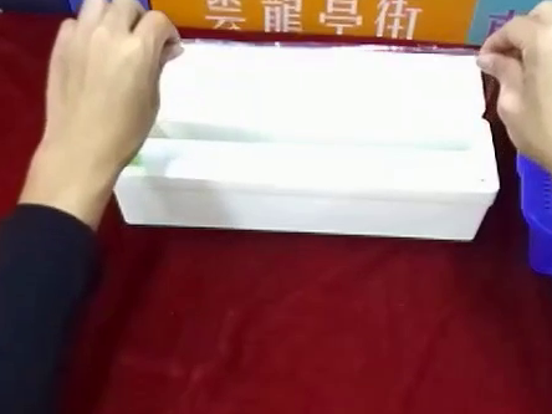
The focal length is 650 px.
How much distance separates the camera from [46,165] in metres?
0.44

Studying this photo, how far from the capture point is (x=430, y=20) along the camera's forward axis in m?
0.80

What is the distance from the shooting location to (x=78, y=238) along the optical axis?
0.43m

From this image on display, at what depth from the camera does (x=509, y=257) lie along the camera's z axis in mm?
600

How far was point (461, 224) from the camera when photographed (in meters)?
0.59

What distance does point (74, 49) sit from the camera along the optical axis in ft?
1.51

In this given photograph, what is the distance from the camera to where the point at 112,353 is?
0.54m

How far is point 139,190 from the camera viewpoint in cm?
58.3
